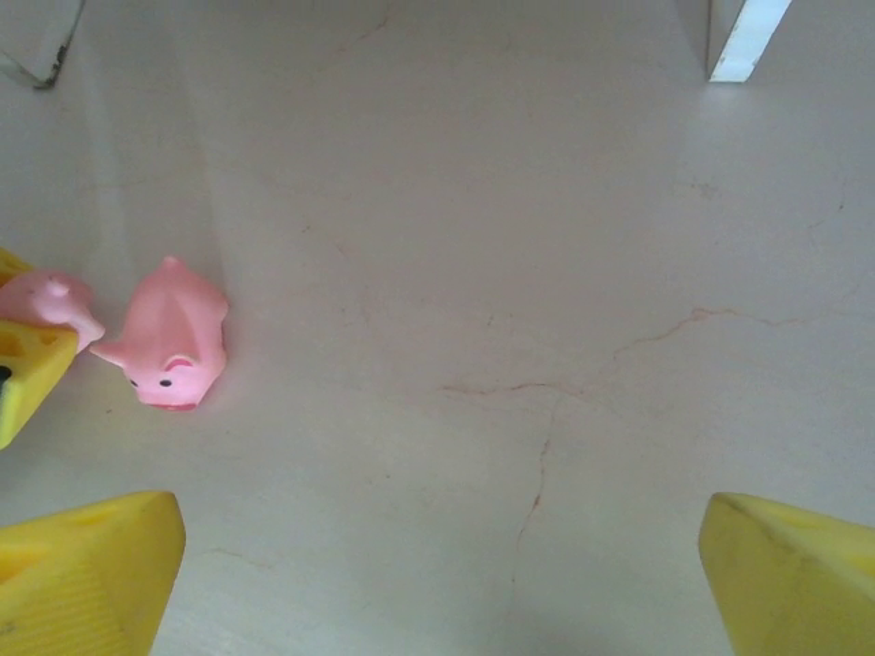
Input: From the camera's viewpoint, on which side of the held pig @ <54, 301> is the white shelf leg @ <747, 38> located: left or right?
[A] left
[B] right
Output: B
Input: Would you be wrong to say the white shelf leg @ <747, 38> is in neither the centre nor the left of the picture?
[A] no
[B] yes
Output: A
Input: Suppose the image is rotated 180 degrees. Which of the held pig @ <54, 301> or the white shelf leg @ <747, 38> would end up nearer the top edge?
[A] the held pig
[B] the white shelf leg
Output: A
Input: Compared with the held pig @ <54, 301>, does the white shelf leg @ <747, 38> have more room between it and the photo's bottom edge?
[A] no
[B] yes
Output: B
